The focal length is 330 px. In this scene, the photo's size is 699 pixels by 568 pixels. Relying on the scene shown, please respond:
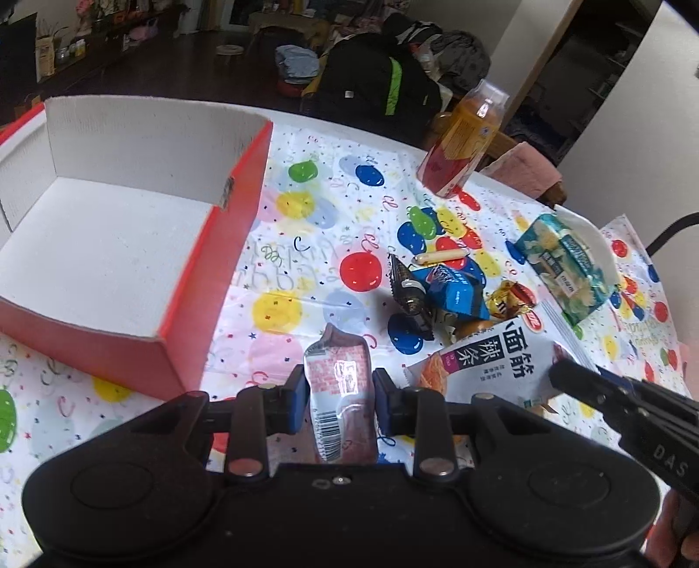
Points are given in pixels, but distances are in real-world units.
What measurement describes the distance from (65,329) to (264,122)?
8.35 inches

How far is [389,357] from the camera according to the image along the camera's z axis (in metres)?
0.27

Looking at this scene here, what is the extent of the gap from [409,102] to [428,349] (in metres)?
1.72

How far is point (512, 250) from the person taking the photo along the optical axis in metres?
0.43

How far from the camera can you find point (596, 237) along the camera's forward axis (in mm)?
343

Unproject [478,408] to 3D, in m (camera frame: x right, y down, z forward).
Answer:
(0.040, 0.033, 0.088)

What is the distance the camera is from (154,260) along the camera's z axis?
0.25m

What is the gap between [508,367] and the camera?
0.19 metres

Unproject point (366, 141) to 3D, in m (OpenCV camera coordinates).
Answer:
(0.036, -0.250, 0.479)

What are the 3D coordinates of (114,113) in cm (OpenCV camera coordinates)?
(-22.0, -17.7, 21.7)

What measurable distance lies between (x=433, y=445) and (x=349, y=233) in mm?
291

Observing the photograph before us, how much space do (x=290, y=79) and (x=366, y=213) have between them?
7.293ft

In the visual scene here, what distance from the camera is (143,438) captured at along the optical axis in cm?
6.3

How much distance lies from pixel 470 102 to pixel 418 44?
95.71 inches

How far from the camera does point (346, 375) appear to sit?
0.14 meters

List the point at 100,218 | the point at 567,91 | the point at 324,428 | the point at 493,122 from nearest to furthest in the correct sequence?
the point at 324,428 → the point at 100,218 → the point at 493,122 → the point at 567,91

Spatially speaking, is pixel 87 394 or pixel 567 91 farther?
pixel 567 91

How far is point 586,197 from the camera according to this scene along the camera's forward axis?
33.92 inches

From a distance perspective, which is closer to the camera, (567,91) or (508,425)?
(508,425)

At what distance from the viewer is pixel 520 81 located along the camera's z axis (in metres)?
1.50

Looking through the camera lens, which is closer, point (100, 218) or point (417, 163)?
point (100, 218)

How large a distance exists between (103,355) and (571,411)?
1.429ft

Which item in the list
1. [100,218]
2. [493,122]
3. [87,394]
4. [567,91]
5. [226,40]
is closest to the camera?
[87,394]
